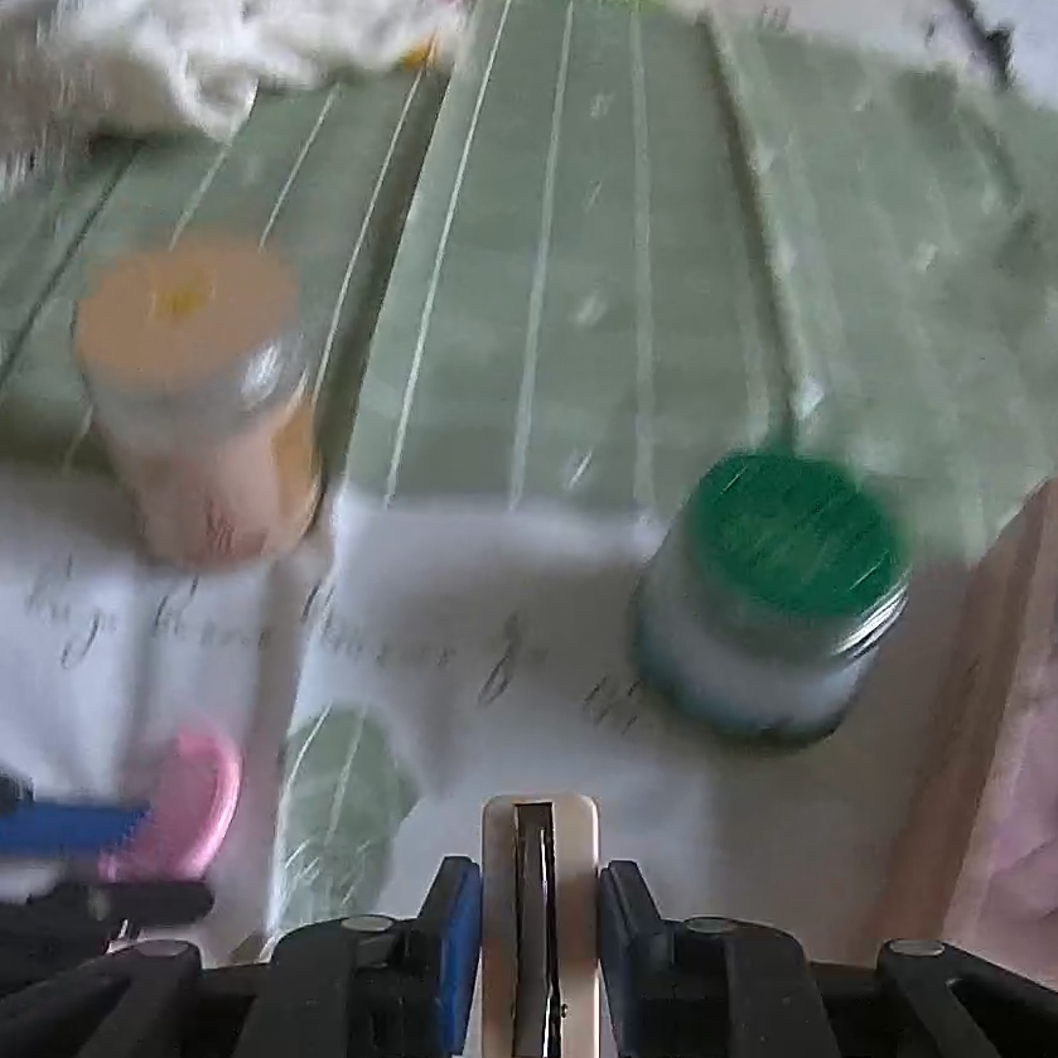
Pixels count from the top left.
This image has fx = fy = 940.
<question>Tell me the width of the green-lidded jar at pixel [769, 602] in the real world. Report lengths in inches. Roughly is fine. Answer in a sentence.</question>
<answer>Side to side, the width of the green-lidded jar at pixel [769, 602] is about 3 inches.</answer>
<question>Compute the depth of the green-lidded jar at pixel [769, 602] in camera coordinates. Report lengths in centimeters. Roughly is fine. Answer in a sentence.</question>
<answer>Looking through the camera, the green-lidded jar at pixel [769, 602] is about 26 centimeters away.</answer>
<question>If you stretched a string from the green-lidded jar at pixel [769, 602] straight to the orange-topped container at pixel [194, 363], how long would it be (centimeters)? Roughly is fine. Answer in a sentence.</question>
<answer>The distance of the green-lidded jar at pixel [769, 602] from the orange-topped container at pixel [194, 363] is about 18 centimeters.</answer>
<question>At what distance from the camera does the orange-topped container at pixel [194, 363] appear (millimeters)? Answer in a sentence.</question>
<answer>Along the camera's viewing axis, the orange-topped container at pixel [194, 363] is 258 millimeters out.</answer>
